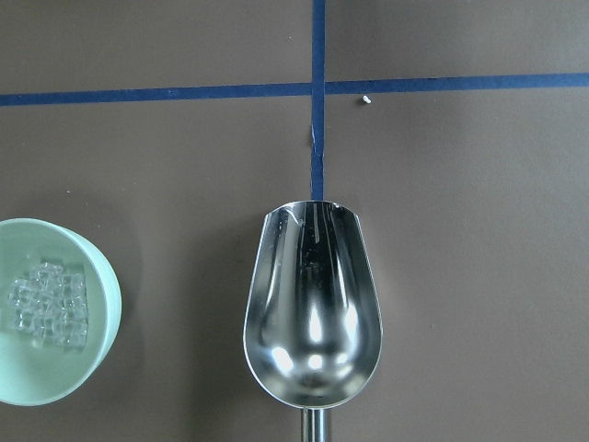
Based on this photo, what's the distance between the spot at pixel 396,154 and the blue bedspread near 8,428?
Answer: I'd need a view that shows the blue bedspread, and this one doesn't.
